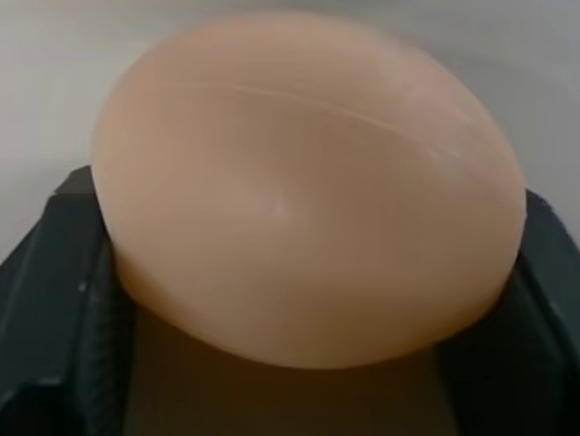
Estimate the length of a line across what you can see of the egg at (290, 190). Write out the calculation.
True span ≈ 4.5 cm
Edge pixels: (98, 190), (525, 190)
Apparent span = 525 - 98 = 427 px
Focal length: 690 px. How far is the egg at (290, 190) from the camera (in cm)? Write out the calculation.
Depth = focal length × true span / apparent span = 690 × 4.5 / 427 = 7.3 cm
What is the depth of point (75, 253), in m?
0.068
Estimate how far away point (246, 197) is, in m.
0.067
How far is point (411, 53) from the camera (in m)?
0.079
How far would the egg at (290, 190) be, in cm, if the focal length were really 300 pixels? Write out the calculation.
Depth = focal length × true span / apparent span = 300 × 4.5 / 427 = 3.2 cm
